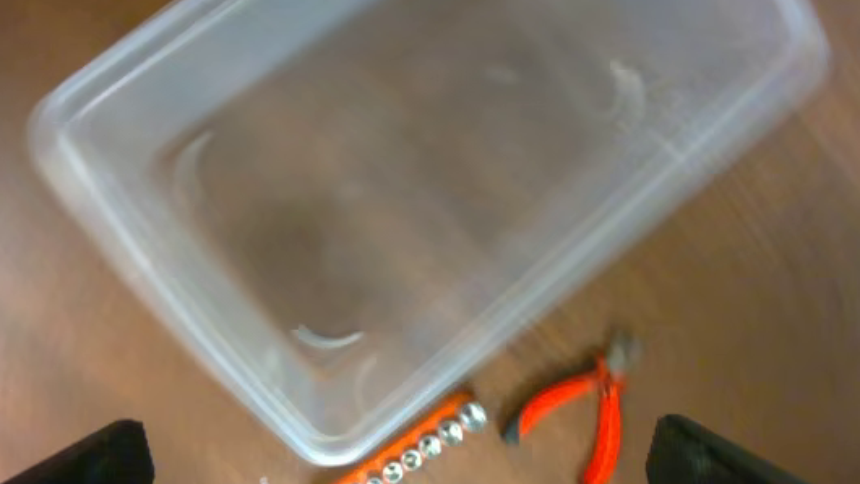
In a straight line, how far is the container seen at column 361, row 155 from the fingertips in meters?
roughly 0.242 meters
